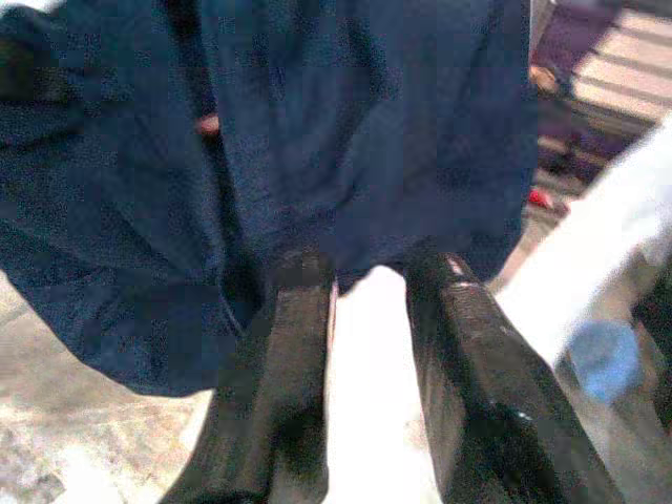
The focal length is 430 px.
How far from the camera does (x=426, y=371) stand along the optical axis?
79 mm

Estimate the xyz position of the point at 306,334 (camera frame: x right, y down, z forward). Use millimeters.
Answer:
(-4, 13, 64)

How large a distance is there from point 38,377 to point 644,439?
1.307 metres

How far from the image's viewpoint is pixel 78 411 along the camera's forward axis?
32.51 inches

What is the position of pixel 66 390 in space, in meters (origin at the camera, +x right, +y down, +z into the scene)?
(-0.538, 0.285, 0.856)

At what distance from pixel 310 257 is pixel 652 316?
0.852 meters

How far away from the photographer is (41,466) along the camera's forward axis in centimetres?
74.7

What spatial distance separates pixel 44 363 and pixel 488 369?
106.9cm

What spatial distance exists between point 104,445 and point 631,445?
3.571 ft

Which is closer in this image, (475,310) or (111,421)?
(475,310)

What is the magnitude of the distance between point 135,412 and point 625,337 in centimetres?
110.1

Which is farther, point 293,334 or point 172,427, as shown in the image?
point 172,427

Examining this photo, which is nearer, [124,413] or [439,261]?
[439,261]

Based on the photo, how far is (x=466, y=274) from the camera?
0.076m

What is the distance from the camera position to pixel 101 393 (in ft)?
2.818

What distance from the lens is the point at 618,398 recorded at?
40.24 inches

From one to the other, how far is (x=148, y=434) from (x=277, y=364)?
89.3 cm

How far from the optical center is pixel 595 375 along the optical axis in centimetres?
102.9

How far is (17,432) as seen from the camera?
0.786m

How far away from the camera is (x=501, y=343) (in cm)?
6.3

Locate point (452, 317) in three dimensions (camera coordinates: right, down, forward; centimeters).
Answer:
(1.8, 1.1, 6.6)
